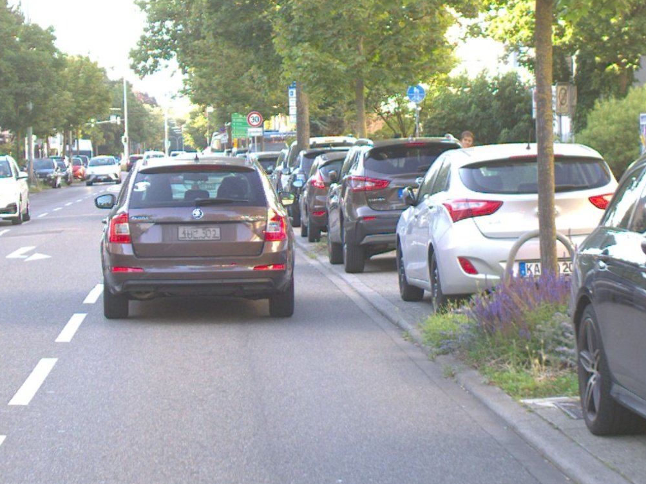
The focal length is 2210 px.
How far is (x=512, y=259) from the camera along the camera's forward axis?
18205 mm

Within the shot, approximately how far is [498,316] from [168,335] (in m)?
3.72

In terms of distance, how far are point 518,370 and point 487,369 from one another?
0.54m

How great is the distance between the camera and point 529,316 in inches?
586

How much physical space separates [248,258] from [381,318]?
1471 millimetres

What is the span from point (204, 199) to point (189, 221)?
225mm

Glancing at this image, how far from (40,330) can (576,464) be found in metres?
8.77

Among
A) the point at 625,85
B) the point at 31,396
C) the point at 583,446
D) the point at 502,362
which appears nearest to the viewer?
the point at 583,446

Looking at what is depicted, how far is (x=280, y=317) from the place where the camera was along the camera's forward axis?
1972cm

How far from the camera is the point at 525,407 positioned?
12.7 metres

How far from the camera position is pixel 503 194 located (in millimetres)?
18351

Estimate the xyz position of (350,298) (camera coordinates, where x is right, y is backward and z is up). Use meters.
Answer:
(0.27, -21.78, -0.56)

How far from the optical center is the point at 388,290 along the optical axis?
74.4 feet

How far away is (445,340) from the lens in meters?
16.0

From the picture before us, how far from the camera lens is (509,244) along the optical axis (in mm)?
18208

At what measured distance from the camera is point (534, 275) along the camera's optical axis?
716 inches

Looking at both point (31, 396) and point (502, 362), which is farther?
point (502, 362)

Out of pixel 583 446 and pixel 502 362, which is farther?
pixel 502 362

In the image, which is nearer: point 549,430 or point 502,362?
point 549,430

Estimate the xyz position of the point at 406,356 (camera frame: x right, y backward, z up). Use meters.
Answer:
(0.61, -16.19, -0.83)

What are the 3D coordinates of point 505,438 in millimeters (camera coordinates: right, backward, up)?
(967, -11769, -1035)

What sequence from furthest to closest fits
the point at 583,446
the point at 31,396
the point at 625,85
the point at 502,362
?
the point at 625,85 > the point at 502,362 > the point at 31,396 > the point at 583,446

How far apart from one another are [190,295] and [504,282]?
2.67m
